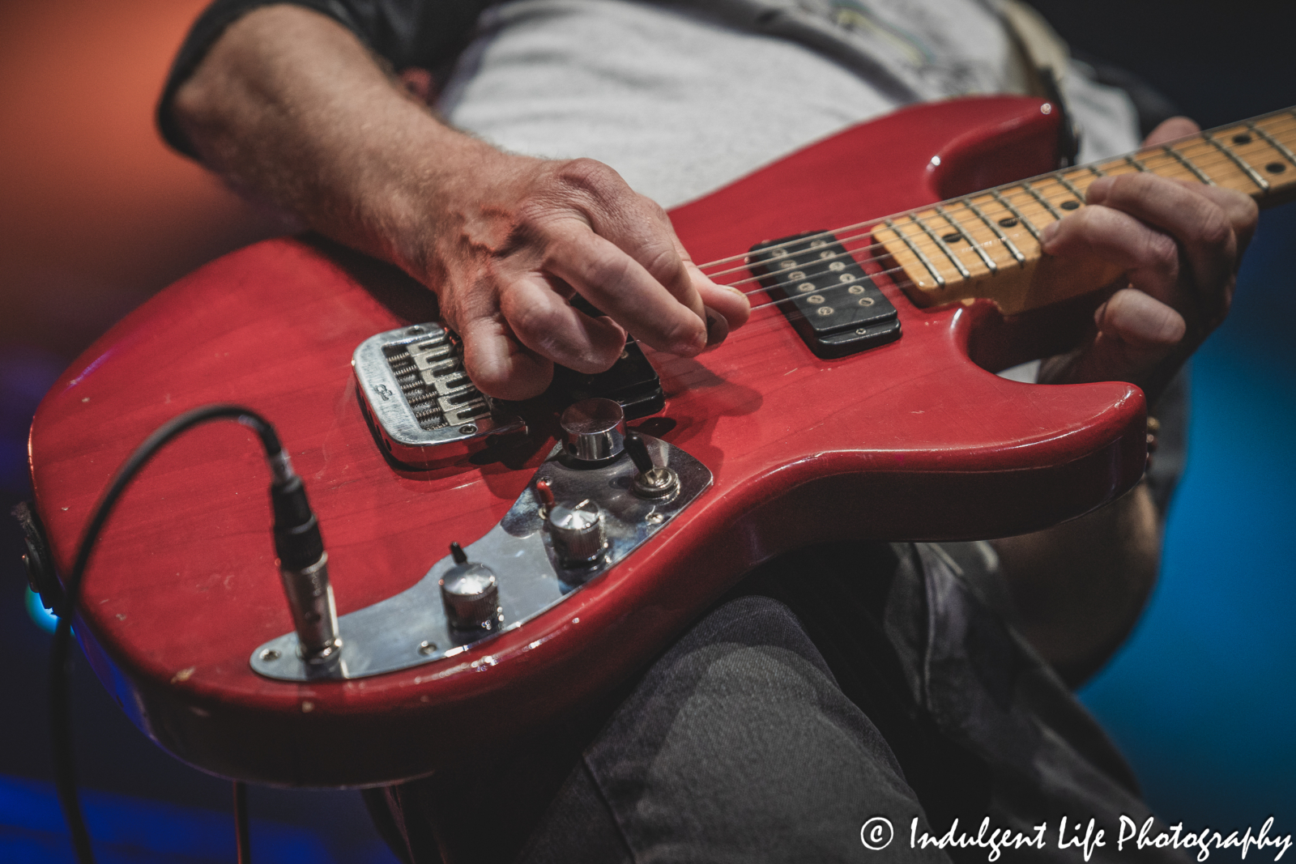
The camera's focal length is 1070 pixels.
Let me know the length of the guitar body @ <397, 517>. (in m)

0.370 metres

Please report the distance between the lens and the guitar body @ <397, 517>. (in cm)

34.7 centimetres

